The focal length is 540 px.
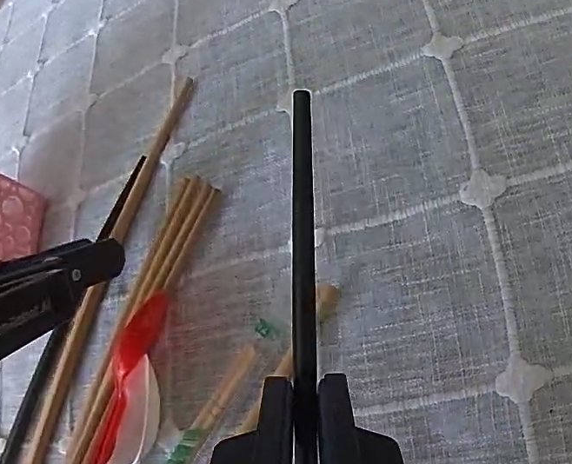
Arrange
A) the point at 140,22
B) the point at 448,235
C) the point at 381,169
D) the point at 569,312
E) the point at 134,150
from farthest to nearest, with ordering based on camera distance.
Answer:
the point at 140,22 → the point at 134,150 → the point at 381,169 → the point at 448,235 → the point at 569,312

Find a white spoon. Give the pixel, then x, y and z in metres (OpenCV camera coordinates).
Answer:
(131, 444), at (-0.067, 0.090, 0.210)

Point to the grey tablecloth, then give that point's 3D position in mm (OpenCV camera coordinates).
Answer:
(566, 131), at (101, -38, 174)

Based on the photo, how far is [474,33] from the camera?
0.21 meters

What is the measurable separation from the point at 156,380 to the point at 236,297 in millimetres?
48

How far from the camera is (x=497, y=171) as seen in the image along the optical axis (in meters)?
0.18

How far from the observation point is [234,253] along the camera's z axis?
22.9 centimetres

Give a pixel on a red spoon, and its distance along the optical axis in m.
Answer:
(136,348), 0.213 m

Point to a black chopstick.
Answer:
(302, 235)

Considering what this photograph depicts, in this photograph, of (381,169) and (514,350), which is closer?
(514,350)

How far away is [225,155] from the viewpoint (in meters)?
0.25

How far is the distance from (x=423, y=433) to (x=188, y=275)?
124 mm

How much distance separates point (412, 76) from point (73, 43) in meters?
0.27

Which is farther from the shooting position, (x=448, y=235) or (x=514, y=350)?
(x=448, y=235)

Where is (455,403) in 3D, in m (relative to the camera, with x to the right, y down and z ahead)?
(0.055, 0.056, 0.163)

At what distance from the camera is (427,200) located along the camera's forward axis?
193 millimetres

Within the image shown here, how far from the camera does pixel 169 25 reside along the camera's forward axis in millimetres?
311

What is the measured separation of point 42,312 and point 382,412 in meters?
0.12

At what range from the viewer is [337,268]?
0.663 feet

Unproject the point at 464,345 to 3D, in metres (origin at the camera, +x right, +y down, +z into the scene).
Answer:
(0.059, 0.037, 0.168)

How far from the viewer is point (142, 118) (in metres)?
0.29
